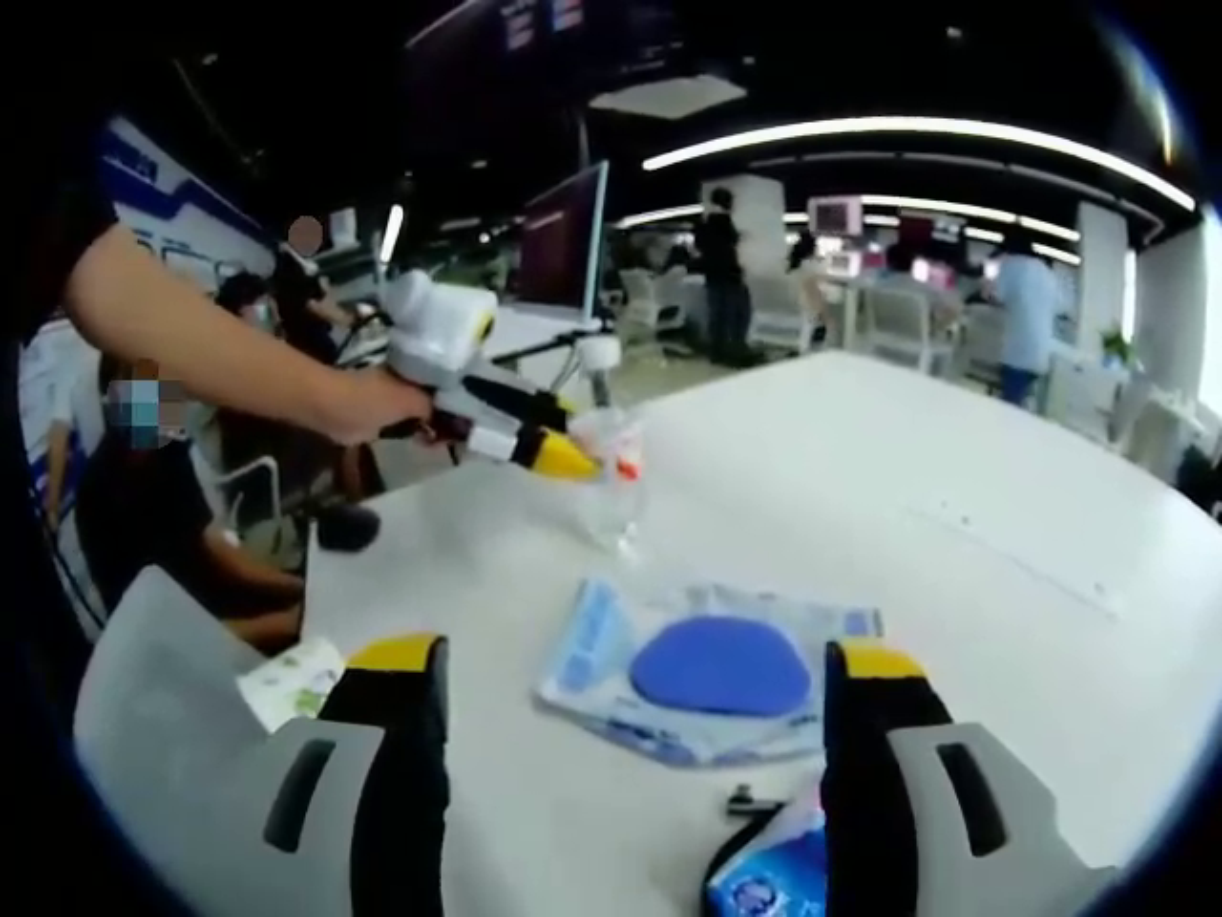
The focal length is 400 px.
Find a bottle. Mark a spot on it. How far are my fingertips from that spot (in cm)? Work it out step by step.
Where the fingertips would meet: pixel (662, 629), depth ≈ 12.8 cm
Bottle: pixel (608, 430), depth ≈ 30.0 cm
Forward = object depth − fingertip depth = 30.0 − 12.8 = 17.2 cm
Right of the fingertips ≈ -2.6 cm
Down from the fingertips ≈ -8.0 cm
Distance = √(forward² + right² + down²) = √(17.2² + (-2.6)² + (-8.0)²) = 19.1 cm
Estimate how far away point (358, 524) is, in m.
0.373
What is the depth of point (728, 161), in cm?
408.2
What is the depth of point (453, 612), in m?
0.290
